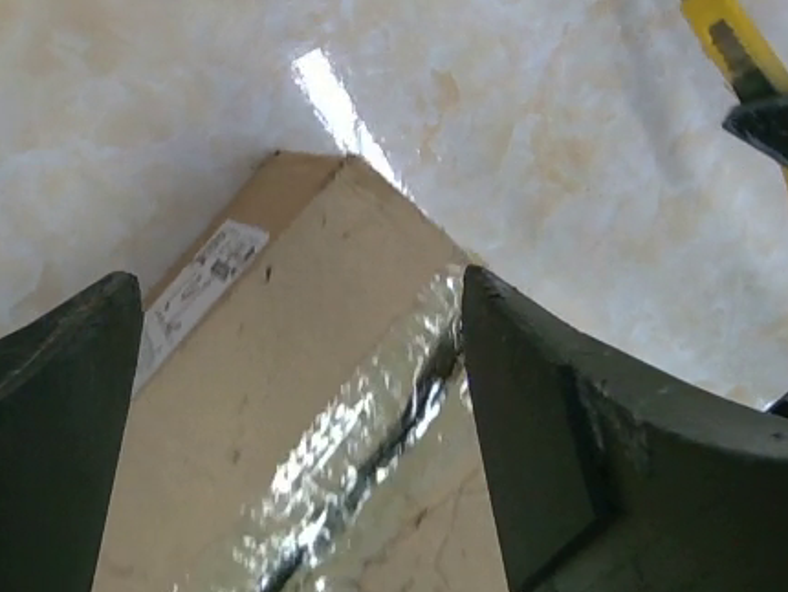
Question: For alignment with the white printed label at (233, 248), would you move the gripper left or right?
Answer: Pretty sure it's left.

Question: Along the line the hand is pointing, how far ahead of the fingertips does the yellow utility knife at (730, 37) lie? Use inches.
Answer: 7.1 inches along the approach axis.

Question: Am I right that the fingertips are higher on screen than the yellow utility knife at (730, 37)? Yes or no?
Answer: No.

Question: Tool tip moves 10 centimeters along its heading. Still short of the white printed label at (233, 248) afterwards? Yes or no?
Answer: No

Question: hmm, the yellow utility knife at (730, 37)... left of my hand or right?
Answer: Looks like right.

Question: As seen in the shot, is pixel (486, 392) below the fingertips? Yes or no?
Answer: Yes.

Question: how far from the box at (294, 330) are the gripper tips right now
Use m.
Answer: Approximately 0.094 meters.

